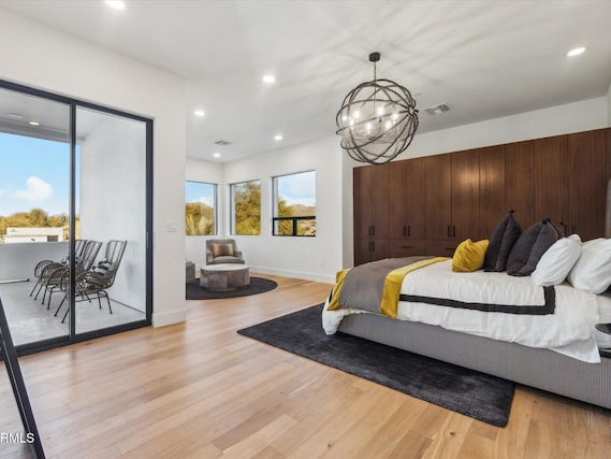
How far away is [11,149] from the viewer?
2969 mm

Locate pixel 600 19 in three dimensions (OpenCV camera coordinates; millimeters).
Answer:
(2481, -1761, 2554)

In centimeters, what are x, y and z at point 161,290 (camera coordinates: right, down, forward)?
(-164, 70, 337)

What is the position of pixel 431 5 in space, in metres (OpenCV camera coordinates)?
(1.00, -1.78, 2.40)

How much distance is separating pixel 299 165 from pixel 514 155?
3.79 metres

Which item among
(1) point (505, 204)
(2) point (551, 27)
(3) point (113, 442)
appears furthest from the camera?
(1) point (505, 204)

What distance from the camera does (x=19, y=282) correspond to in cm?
307

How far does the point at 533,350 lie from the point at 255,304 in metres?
3.22

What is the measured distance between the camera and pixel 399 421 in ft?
5.70

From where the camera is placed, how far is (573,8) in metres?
2.43

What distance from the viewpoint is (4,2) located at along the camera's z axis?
2333 mm

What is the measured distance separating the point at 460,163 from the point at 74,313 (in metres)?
5.36

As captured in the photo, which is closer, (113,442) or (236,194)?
(113,442)

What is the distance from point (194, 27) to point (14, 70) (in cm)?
153

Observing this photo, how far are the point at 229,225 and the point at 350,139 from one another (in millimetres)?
5627

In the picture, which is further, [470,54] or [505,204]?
[505,204]

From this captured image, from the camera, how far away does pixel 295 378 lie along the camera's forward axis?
7.26 ft

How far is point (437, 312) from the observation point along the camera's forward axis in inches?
93.5

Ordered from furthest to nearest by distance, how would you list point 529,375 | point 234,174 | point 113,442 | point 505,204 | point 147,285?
point 234,174, point 505,204, point 147,285, point 529,375, point 113,442

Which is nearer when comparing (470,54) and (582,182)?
(470,54)

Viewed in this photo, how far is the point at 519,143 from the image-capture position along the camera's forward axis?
13.9 feet

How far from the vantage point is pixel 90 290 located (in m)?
3.38

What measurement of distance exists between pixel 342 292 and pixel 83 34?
342 centimetres
